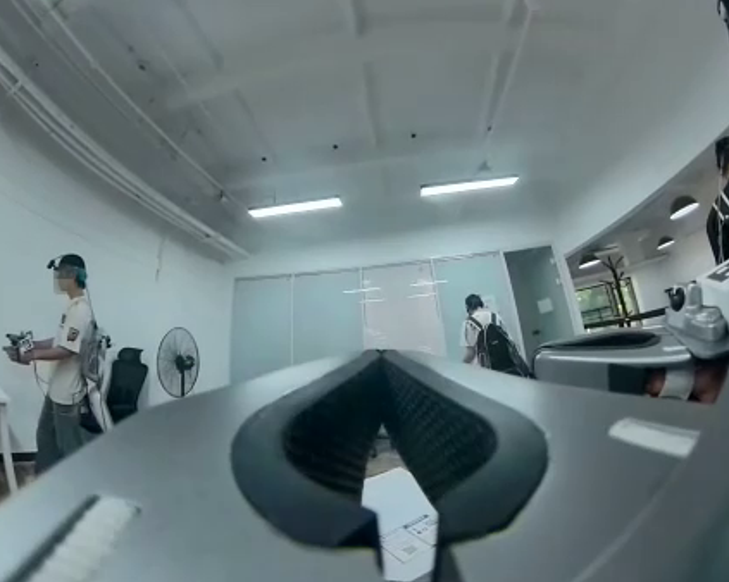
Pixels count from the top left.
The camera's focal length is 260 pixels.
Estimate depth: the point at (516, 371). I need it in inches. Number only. 94.1
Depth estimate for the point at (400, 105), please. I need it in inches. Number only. 101.4
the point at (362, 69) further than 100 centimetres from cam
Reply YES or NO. YES
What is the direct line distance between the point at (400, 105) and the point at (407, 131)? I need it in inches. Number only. 17.8
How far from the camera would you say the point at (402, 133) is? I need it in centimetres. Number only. 301.1
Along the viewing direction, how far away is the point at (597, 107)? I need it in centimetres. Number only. 221.2
